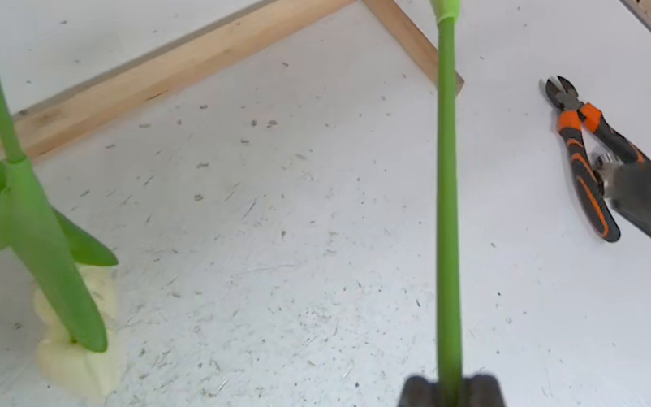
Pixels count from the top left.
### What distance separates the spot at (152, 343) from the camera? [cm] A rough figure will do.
40 centimetres.

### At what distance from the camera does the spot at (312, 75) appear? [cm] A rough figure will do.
48 centimetres.

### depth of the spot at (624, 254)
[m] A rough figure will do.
0.44 metres.

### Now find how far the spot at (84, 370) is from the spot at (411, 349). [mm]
199 millimetres.

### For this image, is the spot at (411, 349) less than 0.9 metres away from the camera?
Yes.

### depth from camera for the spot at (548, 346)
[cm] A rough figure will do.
41 centimetres.

